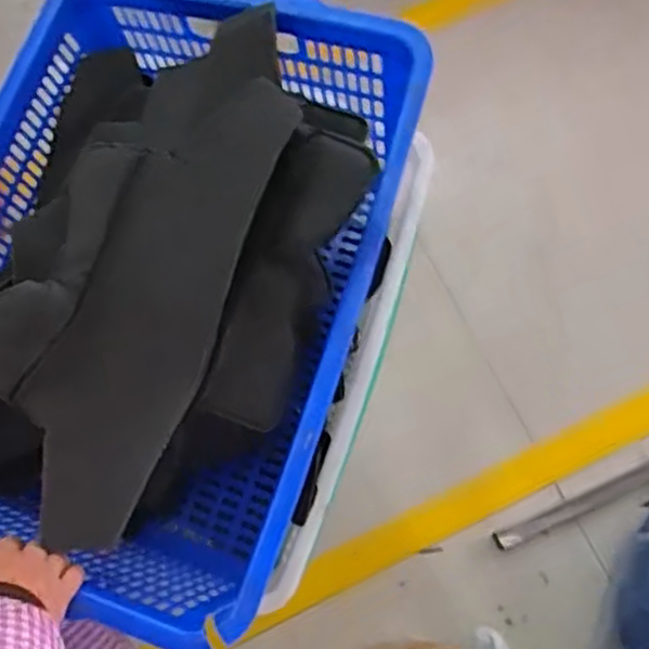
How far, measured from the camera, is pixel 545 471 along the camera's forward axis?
121.7 cm

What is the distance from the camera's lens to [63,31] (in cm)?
78.5

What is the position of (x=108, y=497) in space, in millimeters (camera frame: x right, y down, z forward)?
(-182, 146, 623)

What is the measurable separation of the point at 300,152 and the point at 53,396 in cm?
28.2

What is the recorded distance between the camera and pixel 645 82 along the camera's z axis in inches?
57.24

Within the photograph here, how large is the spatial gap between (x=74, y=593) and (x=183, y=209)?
0.324 metres

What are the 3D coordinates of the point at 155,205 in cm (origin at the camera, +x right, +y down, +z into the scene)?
(-14.5, -10.1, 64.0)

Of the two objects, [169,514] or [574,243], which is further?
[574,243]

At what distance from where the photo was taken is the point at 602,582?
1195mm

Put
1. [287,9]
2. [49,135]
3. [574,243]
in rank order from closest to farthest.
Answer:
[287,9] → [49,135] → [574,243]

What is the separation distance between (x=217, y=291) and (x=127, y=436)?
0.143m

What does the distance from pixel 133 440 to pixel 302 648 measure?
2.026ft

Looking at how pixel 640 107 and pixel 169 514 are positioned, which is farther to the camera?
pixel 640 107

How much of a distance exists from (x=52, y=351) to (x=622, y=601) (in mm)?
916

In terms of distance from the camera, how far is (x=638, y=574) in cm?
113.1

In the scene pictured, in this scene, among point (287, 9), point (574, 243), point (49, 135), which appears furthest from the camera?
point (574, 243)

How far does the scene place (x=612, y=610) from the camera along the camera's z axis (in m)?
1.136

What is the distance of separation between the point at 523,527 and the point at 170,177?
0.813 meters

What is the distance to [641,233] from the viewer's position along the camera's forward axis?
136.9 cm

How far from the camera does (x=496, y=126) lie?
136.2 centimetres

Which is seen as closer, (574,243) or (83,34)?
(83,34)

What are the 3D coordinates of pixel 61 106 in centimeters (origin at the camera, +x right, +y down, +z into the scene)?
(-28.9, -23.7, 81.8)

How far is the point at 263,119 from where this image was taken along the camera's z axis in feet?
2.028
